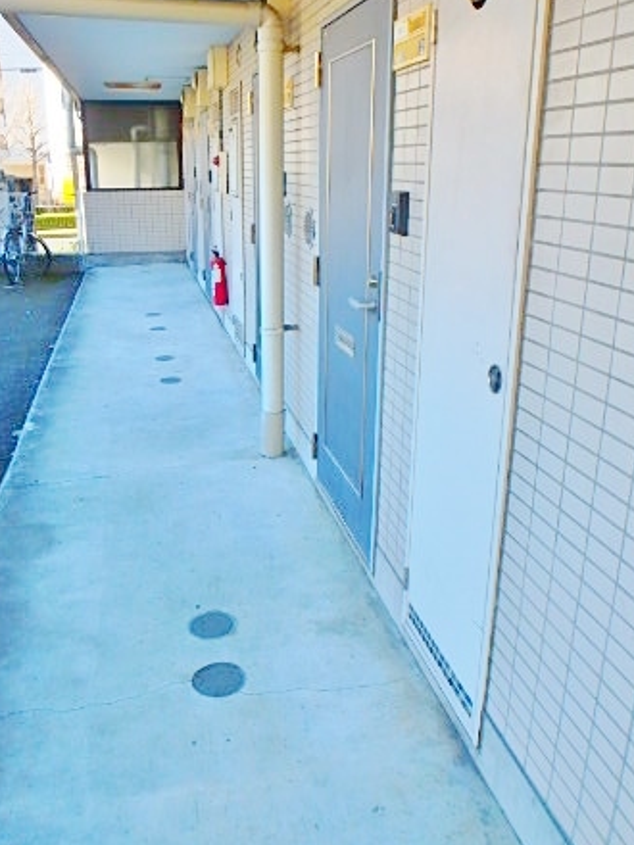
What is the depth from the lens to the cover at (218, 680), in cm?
233.3
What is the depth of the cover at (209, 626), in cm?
260.5
